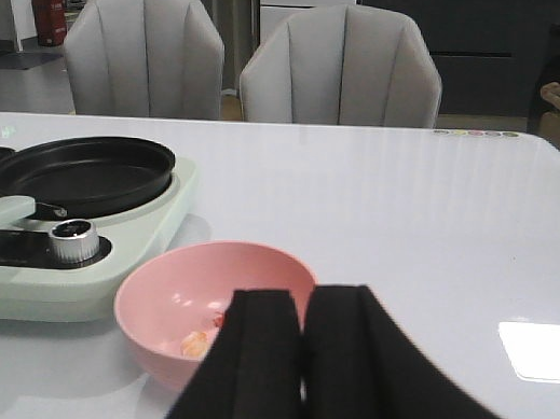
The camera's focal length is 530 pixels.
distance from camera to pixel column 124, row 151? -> Roughly 572 millimetres from the viewpoint.
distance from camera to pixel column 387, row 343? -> Roughly 88 millimetres from the viewpoint.
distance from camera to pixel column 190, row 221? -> Roughly 574 millimetres from the viewpoint.
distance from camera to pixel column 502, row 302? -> Roughly 451 millimetres from the viewpoint.
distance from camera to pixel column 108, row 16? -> Roughly 1692 millimetres from the viewpoint.
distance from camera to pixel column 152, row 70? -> Roughly 1772 millimetres from the viewpoint.
